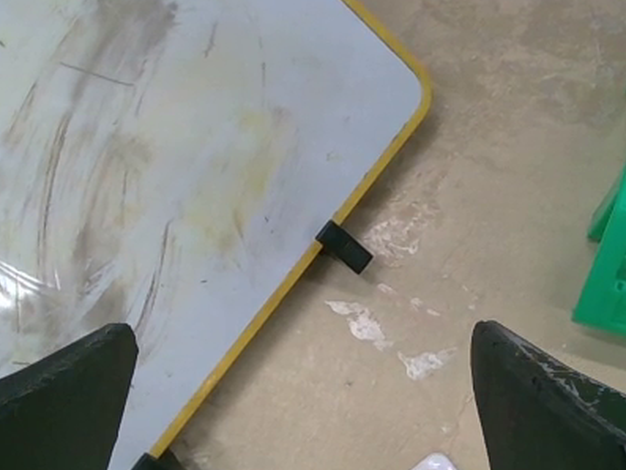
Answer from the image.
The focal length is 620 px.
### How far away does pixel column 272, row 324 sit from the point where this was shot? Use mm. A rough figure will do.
345

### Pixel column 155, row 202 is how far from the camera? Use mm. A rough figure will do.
303

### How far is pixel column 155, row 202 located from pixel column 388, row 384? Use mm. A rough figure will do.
151

